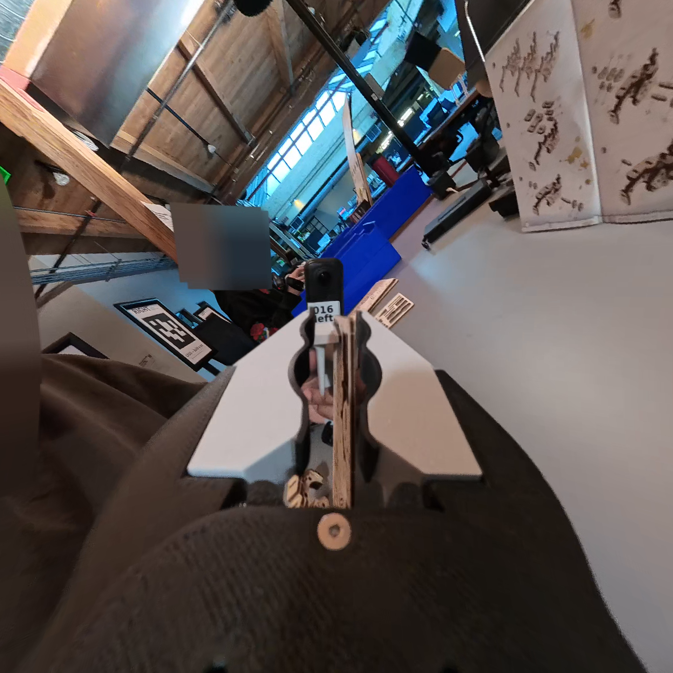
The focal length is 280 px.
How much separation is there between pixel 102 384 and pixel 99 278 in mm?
4786

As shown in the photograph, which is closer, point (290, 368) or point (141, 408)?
point (290, 368)

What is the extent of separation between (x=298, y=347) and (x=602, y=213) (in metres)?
0.278

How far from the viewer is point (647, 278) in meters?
0.170

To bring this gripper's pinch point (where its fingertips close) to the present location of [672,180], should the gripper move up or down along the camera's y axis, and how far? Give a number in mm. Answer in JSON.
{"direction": "up", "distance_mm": 81}

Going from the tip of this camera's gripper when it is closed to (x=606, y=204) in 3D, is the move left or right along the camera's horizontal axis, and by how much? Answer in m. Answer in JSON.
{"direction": "right", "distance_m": 0.210}

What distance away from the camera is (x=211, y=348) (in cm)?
112.1

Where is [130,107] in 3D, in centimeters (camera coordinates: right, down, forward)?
(-144.1, -160.2, 197.2)

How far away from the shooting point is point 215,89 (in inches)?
146.72

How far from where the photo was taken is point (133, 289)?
14.083 ft

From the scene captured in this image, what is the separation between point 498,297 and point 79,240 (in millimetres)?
5250

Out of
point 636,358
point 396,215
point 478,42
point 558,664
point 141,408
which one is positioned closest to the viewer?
point 558,664

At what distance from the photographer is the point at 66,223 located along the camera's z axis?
3379mm

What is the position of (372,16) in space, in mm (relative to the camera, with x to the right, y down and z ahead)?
(631, -5620, 4956)

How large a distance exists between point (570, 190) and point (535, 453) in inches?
9.03

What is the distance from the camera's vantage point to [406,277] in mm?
531

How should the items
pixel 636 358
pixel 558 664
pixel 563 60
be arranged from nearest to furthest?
pixel 558 664 < pixel 636 358 < pixel 563 60

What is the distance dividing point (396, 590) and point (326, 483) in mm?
252

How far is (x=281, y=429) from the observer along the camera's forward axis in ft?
0.239

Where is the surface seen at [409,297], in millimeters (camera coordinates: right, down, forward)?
(116, -63, 450)

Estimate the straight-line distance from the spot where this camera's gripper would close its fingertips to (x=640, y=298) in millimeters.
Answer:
178

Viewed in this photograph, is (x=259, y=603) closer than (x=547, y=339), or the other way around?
(x=259, y=603)

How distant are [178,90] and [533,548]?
511.4cm

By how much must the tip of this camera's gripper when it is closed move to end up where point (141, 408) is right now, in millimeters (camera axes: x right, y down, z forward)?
(-256, 109, 217)

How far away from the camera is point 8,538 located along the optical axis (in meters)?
0.219

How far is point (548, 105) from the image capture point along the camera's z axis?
0.228 m

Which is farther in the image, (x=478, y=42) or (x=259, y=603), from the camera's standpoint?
(x=478, y=42)
